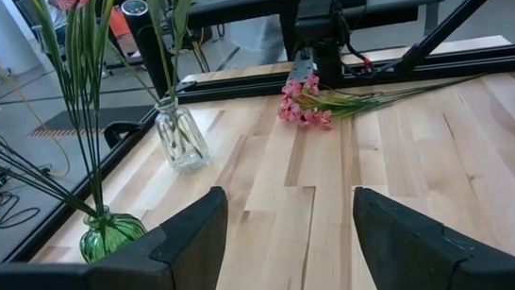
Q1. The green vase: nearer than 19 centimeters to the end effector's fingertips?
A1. No

